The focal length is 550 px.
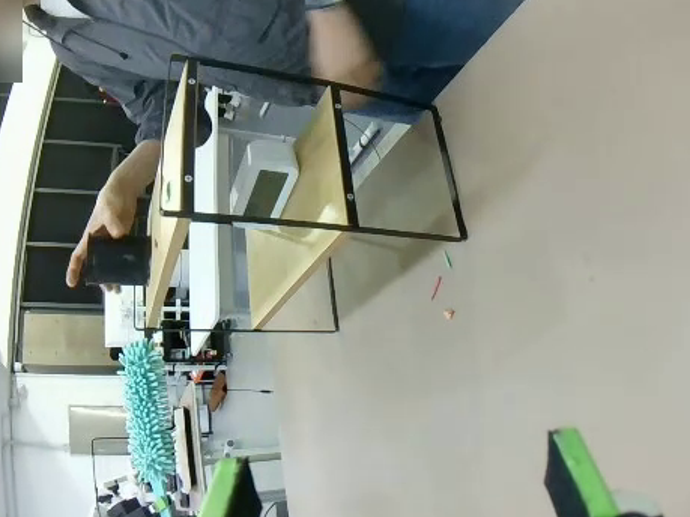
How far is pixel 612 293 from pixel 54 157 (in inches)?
193.61

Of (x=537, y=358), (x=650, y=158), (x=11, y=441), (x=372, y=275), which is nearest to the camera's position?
(x=650, y=158)

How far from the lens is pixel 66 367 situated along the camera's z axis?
4.127 m

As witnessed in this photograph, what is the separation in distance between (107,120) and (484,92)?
15.530ft

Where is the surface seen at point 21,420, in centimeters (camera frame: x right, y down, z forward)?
(-270.4, 128.6, 387.0)

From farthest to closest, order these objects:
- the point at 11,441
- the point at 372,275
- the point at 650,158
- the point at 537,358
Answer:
the point at 11,441 > the point at 372,275 > the point at 537,358 > the point at 650,158

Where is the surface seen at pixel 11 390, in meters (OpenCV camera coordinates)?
(-2.793, 1.039, 3.890)

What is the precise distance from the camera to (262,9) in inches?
25.45

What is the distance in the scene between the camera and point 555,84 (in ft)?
1.741

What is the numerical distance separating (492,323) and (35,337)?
4.483 meters

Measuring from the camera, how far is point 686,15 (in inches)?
14.53

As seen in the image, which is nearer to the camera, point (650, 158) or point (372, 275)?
point (650, 158)

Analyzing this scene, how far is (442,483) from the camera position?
2.214 feet

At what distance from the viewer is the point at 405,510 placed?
758 millimetres

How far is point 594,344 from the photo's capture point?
48.0cm

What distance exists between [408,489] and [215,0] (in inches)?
28.30

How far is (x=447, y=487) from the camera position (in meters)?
0.666

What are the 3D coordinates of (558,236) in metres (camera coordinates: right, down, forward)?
(0.214, -0.024, 0.524)

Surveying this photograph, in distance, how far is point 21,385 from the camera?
12.923 feet

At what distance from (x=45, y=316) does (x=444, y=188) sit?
4.398 metres

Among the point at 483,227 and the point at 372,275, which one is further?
the point at 372,275

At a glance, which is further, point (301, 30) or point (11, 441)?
point (11, 441)

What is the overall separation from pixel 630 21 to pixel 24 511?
494.7 cm
